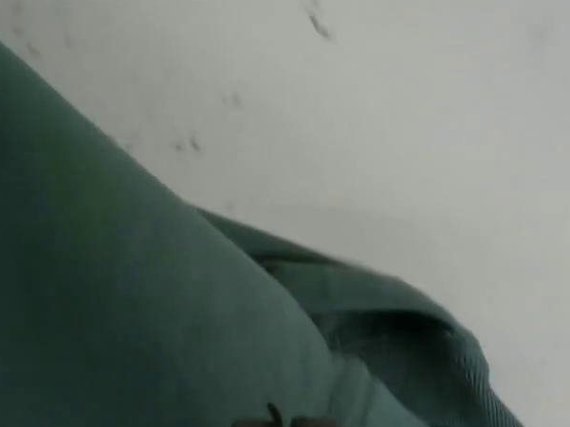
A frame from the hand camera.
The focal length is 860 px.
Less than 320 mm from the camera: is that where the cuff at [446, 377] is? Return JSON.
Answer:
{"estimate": true}
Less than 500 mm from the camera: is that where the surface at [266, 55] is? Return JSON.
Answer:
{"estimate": true}
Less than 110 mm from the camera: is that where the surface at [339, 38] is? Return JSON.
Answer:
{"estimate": false}
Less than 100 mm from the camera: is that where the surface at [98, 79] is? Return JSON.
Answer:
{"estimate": false}
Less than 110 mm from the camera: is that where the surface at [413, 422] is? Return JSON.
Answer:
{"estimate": false}
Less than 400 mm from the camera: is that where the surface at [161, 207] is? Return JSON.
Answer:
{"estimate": true}
